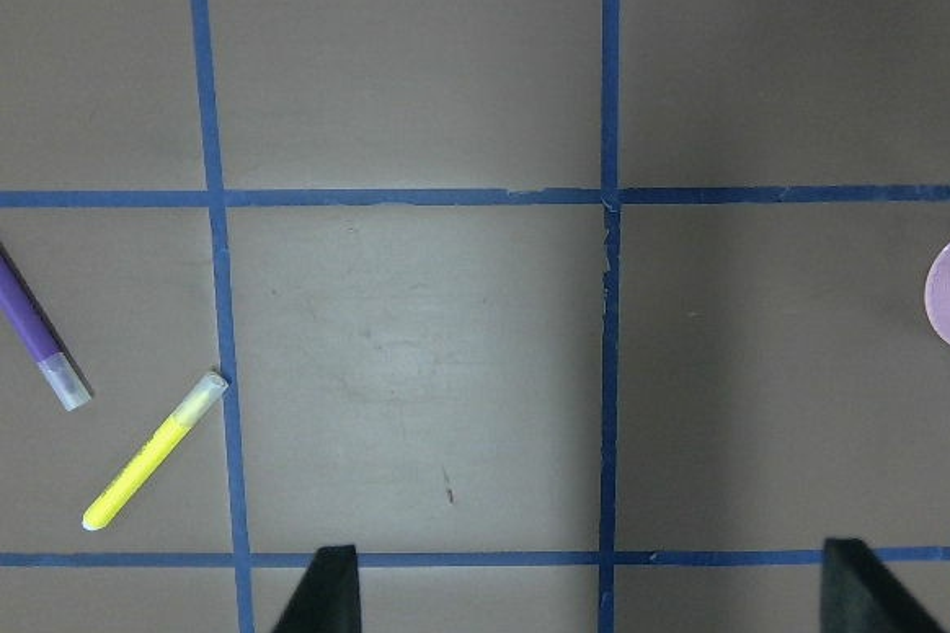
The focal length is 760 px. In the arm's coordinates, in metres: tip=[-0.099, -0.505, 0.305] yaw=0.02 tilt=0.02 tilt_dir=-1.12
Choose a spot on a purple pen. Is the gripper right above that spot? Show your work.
Purple pen: pixel (17, 301)
Going straight down, the gripper lands at: (545, 311)
Offset right in the image ≈ -0.326 m
Offset up in the image ≈ 0.017 m
Image right, in the arm's axes = (cos(yaw), sin(yaw)) = (cos(0.02), sin(0.02)) = (1.000, 0.020)
Image up, in the arm's axes = (-sin(yaw), cos(yaw)) = (-0.020, 1.000)
Move = offset right × image right + offset up × image up = -0.326 × (1.000, 0.020) + 0.017 × (-0.020, 1.000) = (-0.326, 0.010) m
Target = tip + move = (-0.099, -0.505) + (-0.326, 0.010) = (-0.425, -0.495) m
Distance to move = √((-0.326)² + 0.010²) = 0.326 m
Lined up (within 0.02 m)? 0.326 ≥ 0.02, so no
